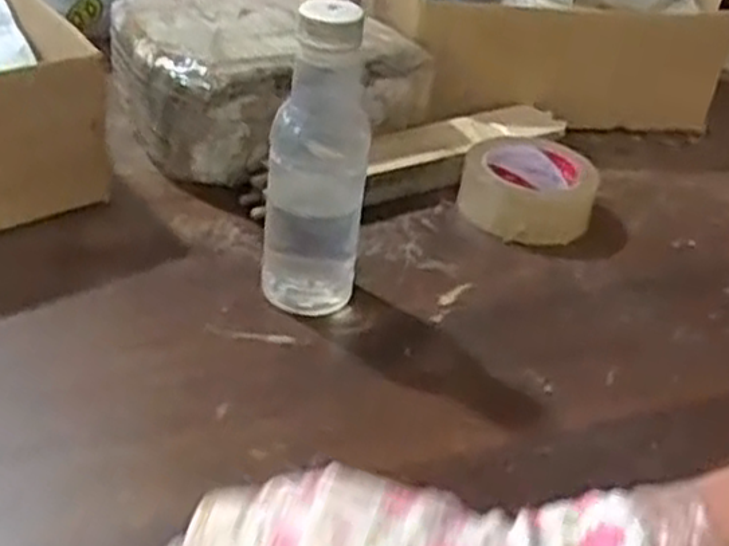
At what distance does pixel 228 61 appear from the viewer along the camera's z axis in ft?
2.45

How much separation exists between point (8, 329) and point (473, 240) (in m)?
0.36

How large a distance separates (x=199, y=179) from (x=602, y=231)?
326 mm

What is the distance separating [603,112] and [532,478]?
1.626ft

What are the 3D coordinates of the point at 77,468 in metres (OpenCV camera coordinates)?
(-0.160, 0.110, 0.542)

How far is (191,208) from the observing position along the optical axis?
76.9cm

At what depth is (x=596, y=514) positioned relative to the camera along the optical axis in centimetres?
29.9

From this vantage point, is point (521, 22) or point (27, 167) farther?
point (521, 22)

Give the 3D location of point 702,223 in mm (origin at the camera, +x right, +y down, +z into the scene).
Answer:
(284, -42, 835)

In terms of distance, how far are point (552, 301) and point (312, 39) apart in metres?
0.28

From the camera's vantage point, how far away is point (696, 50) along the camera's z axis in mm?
935

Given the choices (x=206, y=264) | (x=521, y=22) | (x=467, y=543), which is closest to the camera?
(x=467, y=543)

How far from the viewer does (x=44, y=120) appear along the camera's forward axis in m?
0.67

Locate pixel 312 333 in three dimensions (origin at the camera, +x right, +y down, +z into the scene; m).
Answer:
(-0.035, 0.041, 0.661)

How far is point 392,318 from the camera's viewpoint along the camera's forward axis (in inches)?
27.02

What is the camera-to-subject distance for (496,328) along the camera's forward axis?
68.4 cm

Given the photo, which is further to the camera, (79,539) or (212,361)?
(212,361)

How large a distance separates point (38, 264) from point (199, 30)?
23.7 centimetres

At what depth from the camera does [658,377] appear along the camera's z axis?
667 millimetres

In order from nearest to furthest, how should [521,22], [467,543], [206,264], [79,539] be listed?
[467,543], [79,539], [206,264], [521,22]

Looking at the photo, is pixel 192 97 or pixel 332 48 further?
pixel 192 97

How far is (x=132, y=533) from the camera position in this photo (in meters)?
0.51

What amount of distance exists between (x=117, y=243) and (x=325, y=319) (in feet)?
0.56
